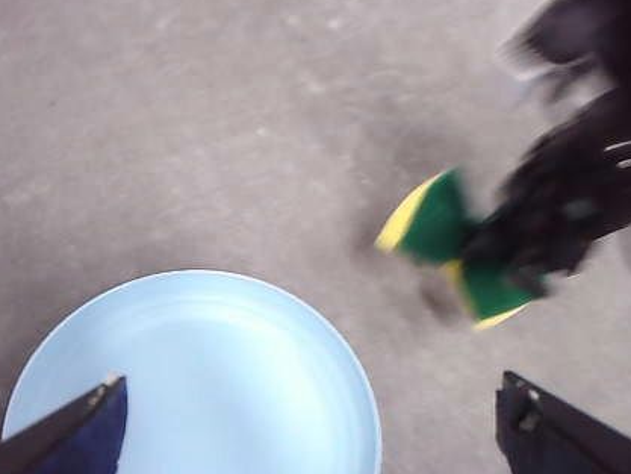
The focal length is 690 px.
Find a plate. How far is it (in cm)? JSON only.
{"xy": [251, 455], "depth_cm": 39.1}
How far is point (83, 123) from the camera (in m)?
0.512
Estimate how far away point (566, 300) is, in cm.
50.7
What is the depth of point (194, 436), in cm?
39.0
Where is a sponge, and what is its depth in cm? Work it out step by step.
Position in the image: (430, 227)
Edge pixels: (409, 194), (488, 325)
Apparent size = √((488 − 409)² + (325 − 194)²) = 153 px
Real size ≈ 10.2 cm
Depth = focal length × real size ÷ apparent size = 690 × 10.2 ÷ 153 = 46.0 cm
